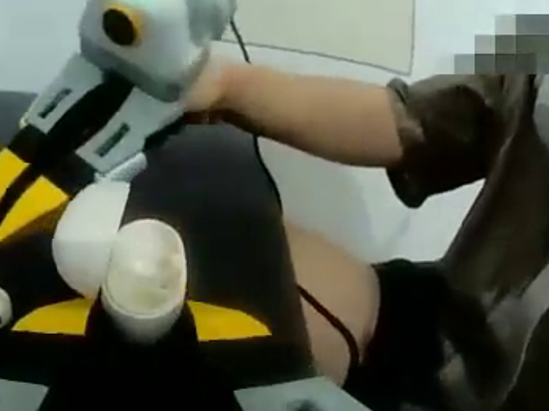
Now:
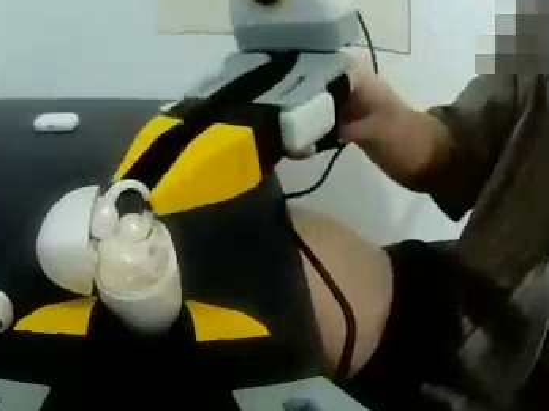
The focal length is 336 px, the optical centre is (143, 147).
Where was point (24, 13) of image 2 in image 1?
[30, 7]
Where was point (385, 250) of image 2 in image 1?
[373, 268]
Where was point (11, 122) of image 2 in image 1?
[11, 116]
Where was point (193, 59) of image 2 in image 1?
hidden
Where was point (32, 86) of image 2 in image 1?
[33, 80]
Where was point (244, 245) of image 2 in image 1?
[239, 255]
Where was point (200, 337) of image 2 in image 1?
on the gripper
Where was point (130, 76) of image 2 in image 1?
hidden
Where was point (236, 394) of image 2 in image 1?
on the gripper
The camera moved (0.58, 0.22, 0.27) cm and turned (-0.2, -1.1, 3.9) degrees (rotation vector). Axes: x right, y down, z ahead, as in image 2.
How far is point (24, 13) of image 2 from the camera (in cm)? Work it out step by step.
In image 1: (30, 7)
Lens distortion: too large to triangulate
Estimated depth ≈ 71.6 cm
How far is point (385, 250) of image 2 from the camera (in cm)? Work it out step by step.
In image 1: (373, 268)
Lens distortion: too large to triangulate
Estimated depth ≈ 27.5 cm
